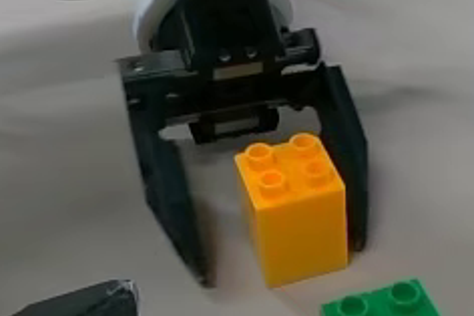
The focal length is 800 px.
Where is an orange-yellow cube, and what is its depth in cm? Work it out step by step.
Position in the image: (294, 192)
Endpoints: (282, 144), (312, 275)
Apparent size = √((312 - 282)² + (275 - 144)²) = 134 px
Real size ≈ 4.6 cm
Distance = focal length · real size / apparent size = 800 · 4.6 / 134 = 27.5 cm
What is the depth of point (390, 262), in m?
0.280
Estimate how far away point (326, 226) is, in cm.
26.8
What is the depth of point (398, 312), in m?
0.220
